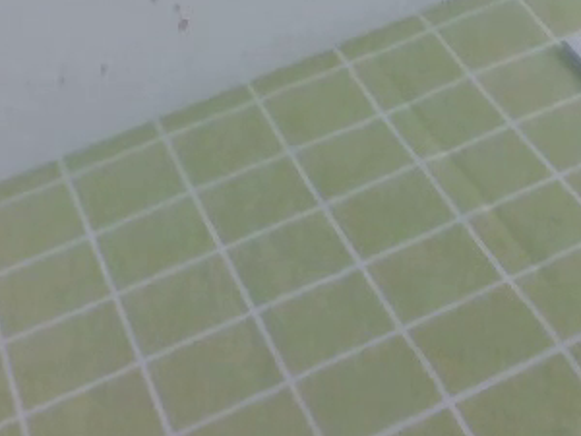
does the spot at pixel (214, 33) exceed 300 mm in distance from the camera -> yes
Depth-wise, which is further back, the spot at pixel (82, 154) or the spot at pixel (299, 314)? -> the spot at pixel (82, 154)
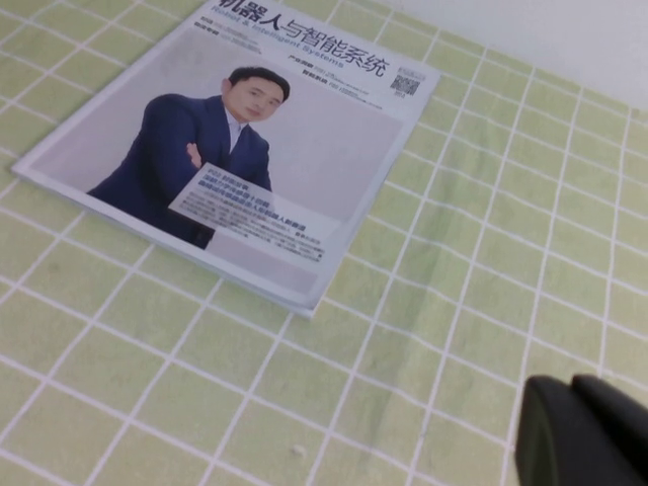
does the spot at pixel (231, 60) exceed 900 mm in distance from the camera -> no
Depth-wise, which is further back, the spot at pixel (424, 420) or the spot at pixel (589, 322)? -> the spot at pixel (589, 322)
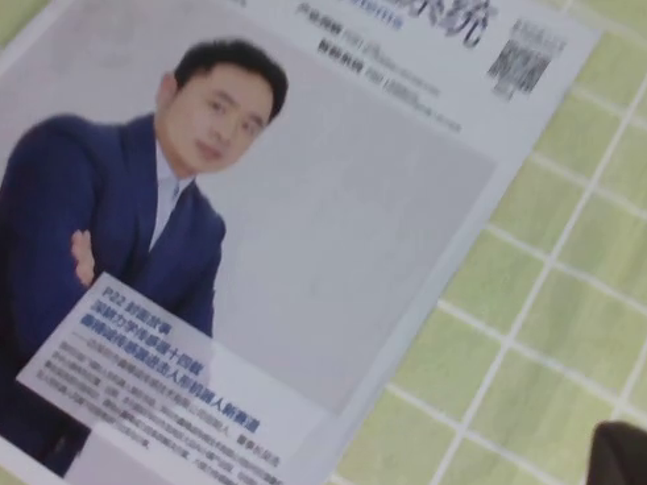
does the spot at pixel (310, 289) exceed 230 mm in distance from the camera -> yes
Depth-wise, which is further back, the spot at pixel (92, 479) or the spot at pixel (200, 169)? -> the spot at pixel (200, 169)
